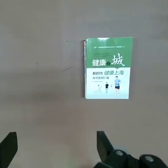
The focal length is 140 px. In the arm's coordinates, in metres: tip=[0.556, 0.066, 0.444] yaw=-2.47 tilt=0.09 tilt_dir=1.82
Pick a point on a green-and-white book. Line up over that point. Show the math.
Green-and-white book: at (108, 68)
Going straight down, the gripper lands at: (67, 77)
Offset right in the image ≈ 0.160 m
Offset up in the image ≈ 0.039 m
Image right, in the arm's axes = (cos(yaw), sin(yaw)) = (cos(-2.47), sin(-2.47)) = (-0.783, -0.622)
Image up, in the arm's axes = (-sin(yaw), cos(yaw)) = (0.622, -0.783)
Move = offset right · image right + offset up · image up = 0.160 · (-0.783, -0.622) + 0.039 · (0.622, -0.783) = (-0.101, -0.130) m
New position = tip + move = (0.556, 0.066) + (-0.101, -0.130) = (0.455, -0.064) m
Length of the move = √((-0.101)² + (-0.130)²) = 0.165 m
Lined up to begin with (within 0.02 m)? 0.165 ≥ 0.02, so no
